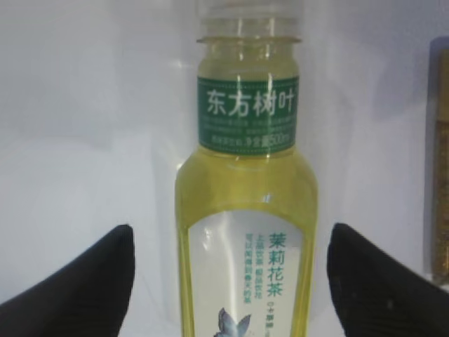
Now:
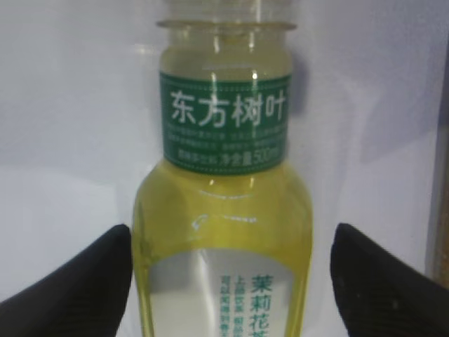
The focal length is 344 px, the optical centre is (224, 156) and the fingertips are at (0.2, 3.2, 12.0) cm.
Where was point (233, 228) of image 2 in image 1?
[254, 195]
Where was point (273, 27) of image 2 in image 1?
[283, 40]
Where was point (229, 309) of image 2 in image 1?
[251, 261]
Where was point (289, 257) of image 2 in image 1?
[298, 221]
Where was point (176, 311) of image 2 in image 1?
[209, 263]
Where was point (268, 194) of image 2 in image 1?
[281, 170]
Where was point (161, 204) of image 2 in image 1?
[198, 178]
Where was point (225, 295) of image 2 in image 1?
[248, 250]
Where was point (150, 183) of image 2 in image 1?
[189, 163]
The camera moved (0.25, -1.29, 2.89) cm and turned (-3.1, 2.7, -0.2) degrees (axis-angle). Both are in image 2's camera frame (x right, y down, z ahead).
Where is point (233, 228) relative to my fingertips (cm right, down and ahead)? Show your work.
Same point in image 1: (254, 195)
Lens distortion: small
With the camera's turn undone = (254, 195) rotated by (3.1, -2.7, 0.2) degrees = (238, 176)
Parallax in y = 176 - 228 = -52 px
Pixels from centre = 176 - 156 = 20 px
Depth = (focal length * move down - pixels from centre * move ahead) / parallax = (344 * (-1.29) - 20 * 2.89) / (-52) = (-443.76 - 57.8) / (-52) = -501.56 / (-52) = 9.6 cm
Right of the camera = (x - centre x) * depth / focal length = (233 - 224) * 9.6 / 344 = 0.3 cm
Down from the camera = (y - centre y) * depth / focal length = (228 - 156) * 9.6 / 344 = 2.0 cm
Offset = (right, down, depth) - fingertips = (0.3, 2.0, 9.6) - (0.2, 3.2, 12.0) = (0.1, -1.2, -2.4) cm
Between the fingers? no
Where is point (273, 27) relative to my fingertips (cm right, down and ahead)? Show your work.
Same point in image 1: (283, 40)
Lens distortion: small
With the camera's turn undone = (283, 40) rotated by (3.1, -2.7, 0.2) degrees = (268, 20)
Parallax in y = 20 - 27 = -7 px, too small to triangulate
Depth ~ 12.9 cm
Right of the camera = (x - centre x) * depth / focal length = (273 - 224) * 12.9 / 344 = 1.8 cm
Down from the camera = (y - centre y) * depth / focal length = (27 - 156) * 12.9 / 344 = -4.8 cm
Offset = (right, down, depth) - fingertips = (1.8, -4.8, 12.9) - (0.2, 3.2, 12.0) = (1.6, -8.0, 0.9) cm
Between the fingers? no
